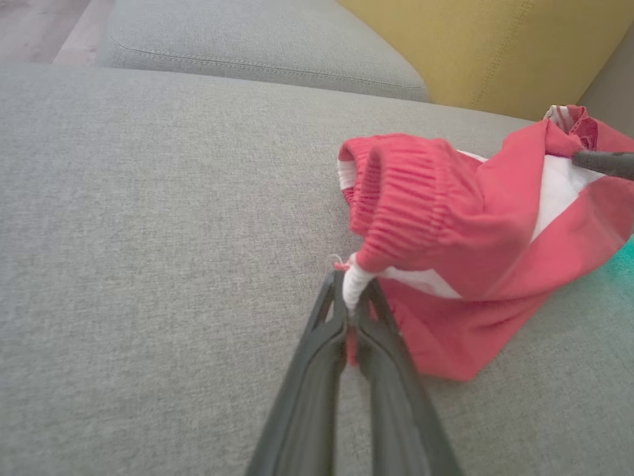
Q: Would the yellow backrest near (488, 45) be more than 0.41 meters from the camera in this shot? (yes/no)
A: Yes
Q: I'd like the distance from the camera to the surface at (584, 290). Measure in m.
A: About 0.191 meters
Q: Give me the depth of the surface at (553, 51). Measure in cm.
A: About 53.5 centimeters
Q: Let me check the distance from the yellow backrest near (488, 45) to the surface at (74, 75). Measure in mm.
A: About 602 millimeters
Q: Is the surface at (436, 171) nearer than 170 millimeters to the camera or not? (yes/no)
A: Yes
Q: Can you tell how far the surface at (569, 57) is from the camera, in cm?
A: About 55.1 centimeters
